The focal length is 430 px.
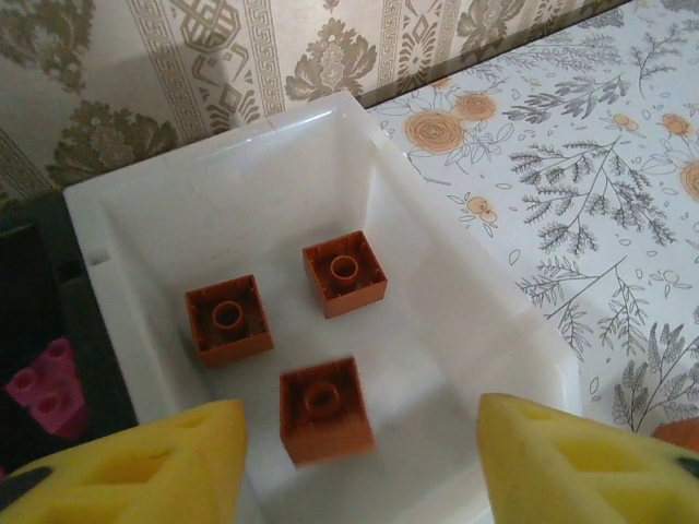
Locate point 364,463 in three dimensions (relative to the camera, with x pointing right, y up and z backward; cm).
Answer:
(0.5, -8.6, -18.2)

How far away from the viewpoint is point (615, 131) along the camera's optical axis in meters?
0.29

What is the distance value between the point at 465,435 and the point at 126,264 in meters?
0.16

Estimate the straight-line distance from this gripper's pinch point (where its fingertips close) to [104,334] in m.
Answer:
0.09

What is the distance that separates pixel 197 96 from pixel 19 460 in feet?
0.62

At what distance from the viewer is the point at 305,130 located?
0.590ft

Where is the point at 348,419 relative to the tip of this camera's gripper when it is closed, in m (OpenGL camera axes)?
(-0.003, -0.020, -0.054)

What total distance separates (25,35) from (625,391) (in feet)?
1.02

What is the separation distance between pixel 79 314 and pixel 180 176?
63 millimetres

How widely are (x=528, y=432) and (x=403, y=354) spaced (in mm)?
136

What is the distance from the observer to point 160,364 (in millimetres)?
126

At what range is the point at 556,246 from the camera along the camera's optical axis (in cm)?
24.4

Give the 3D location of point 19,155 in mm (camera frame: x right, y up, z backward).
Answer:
(-165, 53, -207)

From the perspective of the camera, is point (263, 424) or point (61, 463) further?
point (263, 424)

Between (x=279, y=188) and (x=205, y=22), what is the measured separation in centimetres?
9.4

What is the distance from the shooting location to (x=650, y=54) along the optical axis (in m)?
0.34

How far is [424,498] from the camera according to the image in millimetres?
177

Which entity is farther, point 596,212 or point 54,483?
point 596,212

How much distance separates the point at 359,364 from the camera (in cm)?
20.4

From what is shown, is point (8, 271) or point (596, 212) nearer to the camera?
point (8, 271)

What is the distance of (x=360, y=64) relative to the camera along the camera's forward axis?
0.28m

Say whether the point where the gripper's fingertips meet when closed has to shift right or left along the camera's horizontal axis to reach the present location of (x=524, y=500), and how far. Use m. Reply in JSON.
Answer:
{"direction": "right", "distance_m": 0.026}

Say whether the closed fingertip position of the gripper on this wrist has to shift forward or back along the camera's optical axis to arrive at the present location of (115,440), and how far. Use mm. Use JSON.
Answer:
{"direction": "back", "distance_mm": 21}

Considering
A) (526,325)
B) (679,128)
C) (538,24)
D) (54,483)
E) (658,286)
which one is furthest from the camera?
(538,24)

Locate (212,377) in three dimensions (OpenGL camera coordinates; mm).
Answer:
(-64, -52, -194)

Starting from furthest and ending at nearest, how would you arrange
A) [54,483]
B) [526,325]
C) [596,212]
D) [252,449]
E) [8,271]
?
[596,212]
[252,449]
[8,271]
[526,325]
[54,483]

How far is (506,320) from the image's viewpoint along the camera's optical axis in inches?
5.42
